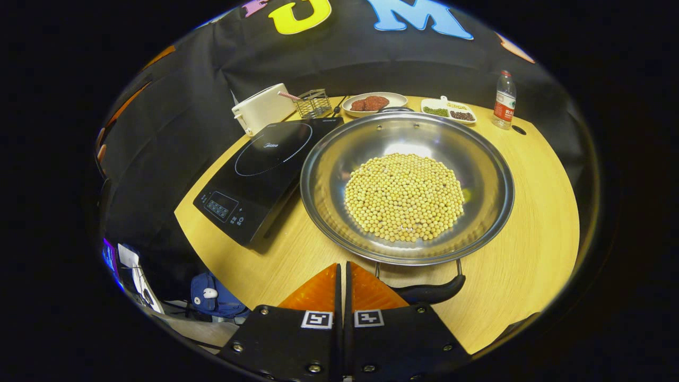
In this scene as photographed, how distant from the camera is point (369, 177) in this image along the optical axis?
0.267m

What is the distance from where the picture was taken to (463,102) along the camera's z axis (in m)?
0.412

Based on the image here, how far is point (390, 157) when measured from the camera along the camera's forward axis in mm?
285

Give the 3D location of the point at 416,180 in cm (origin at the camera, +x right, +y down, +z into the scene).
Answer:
(11.5, -2.5, 24.2)

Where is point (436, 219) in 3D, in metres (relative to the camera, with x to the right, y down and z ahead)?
(0.124, 0.036, 0.196)

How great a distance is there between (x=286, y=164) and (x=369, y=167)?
14.6 cm

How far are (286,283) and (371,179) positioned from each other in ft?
0.713

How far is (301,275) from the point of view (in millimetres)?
205

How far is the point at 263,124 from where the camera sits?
0.508 m

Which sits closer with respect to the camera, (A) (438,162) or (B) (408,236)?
(B) (408,236)

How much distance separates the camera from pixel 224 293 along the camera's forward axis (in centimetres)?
54.9

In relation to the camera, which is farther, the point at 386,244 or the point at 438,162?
the point at 438,162

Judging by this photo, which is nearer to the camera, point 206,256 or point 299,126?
point 206,256

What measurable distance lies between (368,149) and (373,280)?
0.248m

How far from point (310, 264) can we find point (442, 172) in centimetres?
25.4

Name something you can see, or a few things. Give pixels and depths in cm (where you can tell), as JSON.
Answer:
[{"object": "wire basket", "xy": [313, 103]}, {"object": "wooden table", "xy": [536, 222]}, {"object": "induction cooktop", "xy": [254, 175], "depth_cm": 29.0}, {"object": "toaster", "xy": [262, 109], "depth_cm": 47.7}, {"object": "pot", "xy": [318, 185], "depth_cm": 23.3}, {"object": "small bottle", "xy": [504, 101]}]

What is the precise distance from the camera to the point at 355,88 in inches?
22.79

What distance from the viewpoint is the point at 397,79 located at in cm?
46.6
